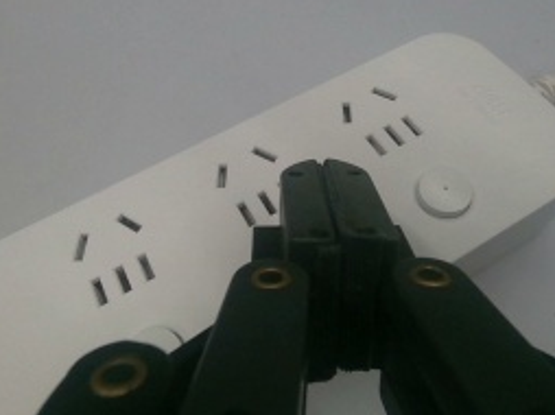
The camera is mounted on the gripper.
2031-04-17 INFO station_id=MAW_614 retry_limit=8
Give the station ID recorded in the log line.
MAW_614
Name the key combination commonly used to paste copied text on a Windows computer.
Ctrl+V
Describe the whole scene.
A white power strip lies diagonally across a plain, pale grey surface, with groups of dark slots along its top and a round button near its right end. A dark gripper with brass-coloured joints reaches in from the bottom, its jaws close together and hiding part of the strip. The lighting is dim and the image is a little soft.
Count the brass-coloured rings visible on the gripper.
Three
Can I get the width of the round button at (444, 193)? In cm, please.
1.4 cm
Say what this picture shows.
A dark gripper is held over a white power strip with socket slots and round buttons.
